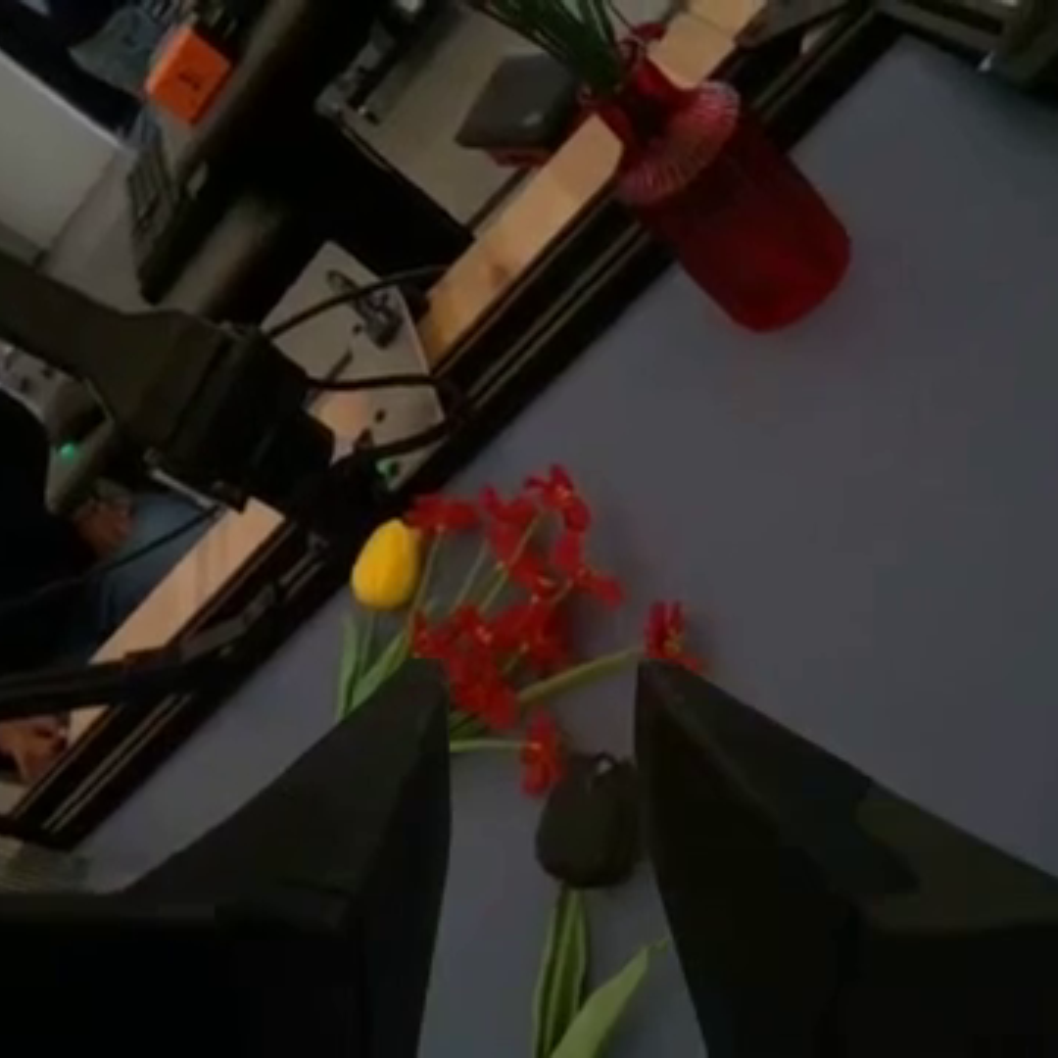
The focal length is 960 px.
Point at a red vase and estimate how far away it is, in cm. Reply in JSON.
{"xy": [715, 189], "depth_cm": 35.4}
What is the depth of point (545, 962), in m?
0.330
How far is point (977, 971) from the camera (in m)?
0.048
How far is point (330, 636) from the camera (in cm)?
54.4
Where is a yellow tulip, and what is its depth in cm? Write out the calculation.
Location: (386, 571)
Edges: (387, 524), (387, 609)
Apparent size = 609 − 524 = 85 px
True size ≈ 4.4 cm
Distance from the camera = focal length × true size / apparent size = 960 × 4.4 / 85 = 49.7 cm
